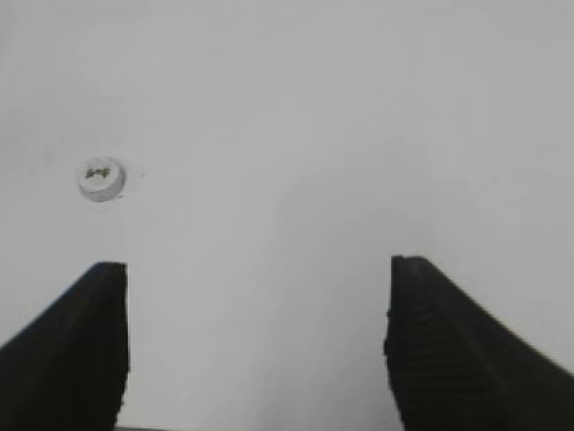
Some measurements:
From the camera's point of view, which is nearer: pixel [326, 177] or pixel [313, 35]? Answer in JSON.
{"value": "pixel [326, 177]"}

Check whether pixel [546, 334] lies at a greater depth than pixel [413, 403]. Answer in JSON.
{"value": true}

Measure pixel [313, 35] to pixel [411, 239], straight line. Measure in inches. A rough figure will do. Answer in JSON.
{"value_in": 7}

What's the depth to pixel [473, 168]? Measure in inches. A rough figure will do. Answer in JSON.
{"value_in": 16}

need distance pixel [326, 177] to pixel [256, 150]
Measure in inches. A rough figure will do. Answer in JSON.
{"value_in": 2}

How far is pixel [256, 150] from me, looking through this camera? Measure in inches. A rough figure will do. Answer in JSON.
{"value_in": 16}

Is the camera more than 9 inches away from pixel [411, 239]? Answer in JSON.
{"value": true}

